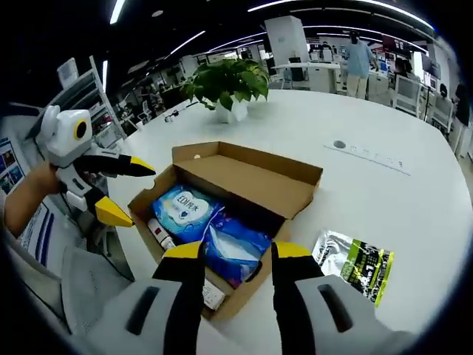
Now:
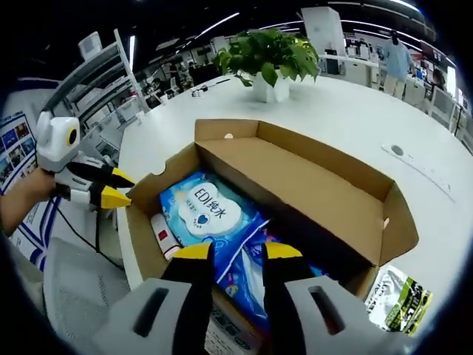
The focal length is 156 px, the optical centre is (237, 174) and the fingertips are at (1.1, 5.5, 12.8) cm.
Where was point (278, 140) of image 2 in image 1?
[234, 155]
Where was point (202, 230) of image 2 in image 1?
[184, 220]
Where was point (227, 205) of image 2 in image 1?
[199, 203]
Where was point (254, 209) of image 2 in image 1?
[216, 202]
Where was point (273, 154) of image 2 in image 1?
[231, 165]
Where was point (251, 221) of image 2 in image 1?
[214, 209]
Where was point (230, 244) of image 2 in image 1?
[203, 225]
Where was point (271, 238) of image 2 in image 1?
[229, 219]
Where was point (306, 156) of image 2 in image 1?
[255, 163]
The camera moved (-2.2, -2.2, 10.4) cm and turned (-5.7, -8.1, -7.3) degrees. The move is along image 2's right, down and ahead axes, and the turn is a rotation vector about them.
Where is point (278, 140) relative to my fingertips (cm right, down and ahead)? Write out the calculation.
Match in image 1: (234, 155)
Lens distortion: too large to triangulate
Depth: about 29.7 cm
Right of the camera: about 8.1 cm
Down from the camera: about -6.7 cm
From the fingertips = (right, down, depth) - fingertips = (8.1, -6.7, 29.7) - (1.1, 5.5, 12.8) = (7.0, -12.2, 16.9) cm
Would closing now pinch that exact spot? no
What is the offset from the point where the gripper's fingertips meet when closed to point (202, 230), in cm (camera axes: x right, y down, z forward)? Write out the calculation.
Match in image 1: (184, 220)
Lens distortion: small
With the camera's turn undone = (184, 220) rotated by (5.7, 8.1, 7.3) degrees = (204, 197)
Parallax in y = 197 - 230 = -33 px
Pixels from centre = 197 - 174 = 23 px
Depth = (focal length * move down - pixels from centre * move ahead) / parallax = (156 * (-2.2) - 23 * 10.4) / (-33) = (-343.2 - 239.2) / (-33) = -582.4 / (-33) = 17.6 cm
Right of the camera: about -4.2 cm
Down from the camera: about 6.7 cm
From the fingertips = (right, down, depth) - fingertips = (-4.2, 6.7, 17.6) - (1.1, 5.5, 12.8) = (-5.3, 1.2, 4.8) cm
Would closing now pinch that exact spot? no
